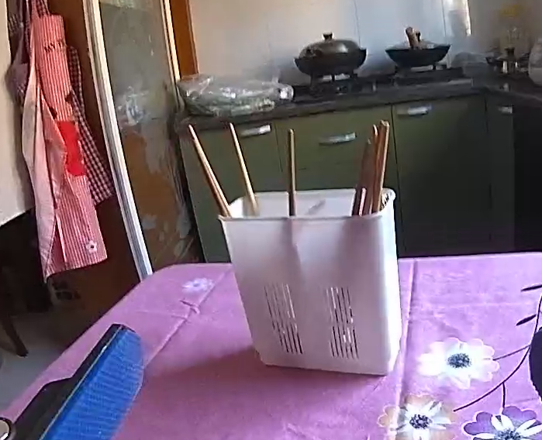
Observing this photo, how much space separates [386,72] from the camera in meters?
2.242

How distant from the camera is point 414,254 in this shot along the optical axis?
6.696 feet

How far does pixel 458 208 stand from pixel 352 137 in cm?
56.1

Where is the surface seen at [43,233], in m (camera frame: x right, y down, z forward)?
(-0.686, 0.046, 1.324)

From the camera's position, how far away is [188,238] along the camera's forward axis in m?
2.015

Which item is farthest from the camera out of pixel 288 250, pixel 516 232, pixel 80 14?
pixel 516 232

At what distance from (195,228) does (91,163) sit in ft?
2.621

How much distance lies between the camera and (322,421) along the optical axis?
1.209 feet

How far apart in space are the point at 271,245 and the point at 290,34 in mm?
2072

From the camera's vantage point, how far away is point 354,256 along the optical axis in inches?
14.39

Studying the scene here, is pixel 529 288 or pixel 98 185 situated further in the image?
pixel 98 185

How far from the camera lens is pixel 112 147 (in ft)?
4.459

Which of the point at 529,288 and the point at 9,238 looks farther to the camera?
the point at 9,238

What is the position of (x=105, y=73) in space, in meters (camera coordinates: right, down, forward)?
(-0.492, -0.418, 1.297)

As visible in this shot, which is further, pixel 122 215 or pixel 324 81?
pixel 324 81

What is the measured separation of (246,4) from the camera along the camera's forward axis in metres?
2.215

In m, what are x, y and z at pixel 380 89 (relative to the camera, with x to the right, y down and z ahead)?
(0.441, -0.535, 1.870)

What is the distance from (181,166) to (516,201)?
1374 millimetres

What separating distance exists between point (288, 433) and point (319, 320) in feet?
0.334

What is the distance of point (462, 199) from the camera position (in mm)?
1924

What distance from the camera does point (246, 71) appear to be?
2309 millimetres

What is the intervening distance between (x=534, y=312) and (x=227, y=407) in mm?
321

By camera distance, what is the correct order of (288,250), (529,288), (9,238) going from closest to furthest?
(288,250) → (529,288) → (9,238)
